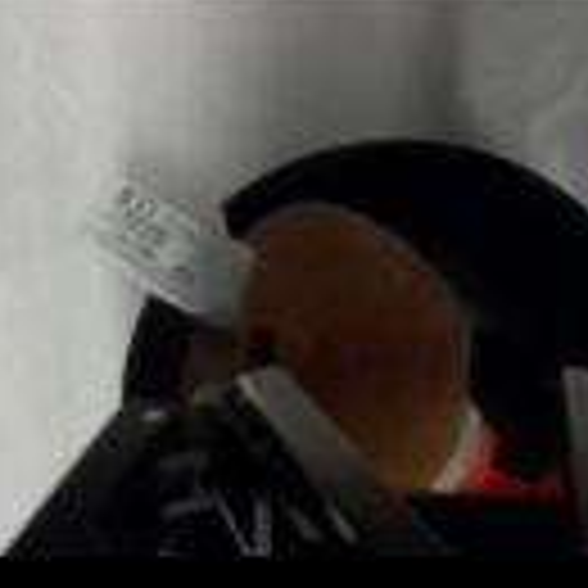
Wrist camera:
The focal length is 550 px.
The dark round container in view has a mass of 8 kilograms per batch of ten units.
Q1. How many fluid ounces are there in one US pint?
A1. There are 16 US fluid ounces in one US pint.

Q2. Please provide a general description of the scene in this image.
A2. The image shows a dark, round container holding a large, rounded brownish-orange object, along with something red and white near the lower right. A white tag with printed text extends over the left side of the container, which rests on a pale, cloth-like surface. Parts of a dark mechanical gripper are visible along the lower edge of the view.

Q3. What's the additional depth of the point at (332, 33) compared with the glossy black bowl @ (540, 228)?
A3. around 3.2cm

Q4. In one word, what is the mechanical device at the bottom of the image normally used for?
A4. Grasping.

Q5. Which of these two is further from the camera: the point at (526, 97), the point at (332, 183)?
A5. the point at (526, 97)

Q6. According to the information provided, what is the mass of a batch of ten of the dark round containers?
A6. 8 kilograms.

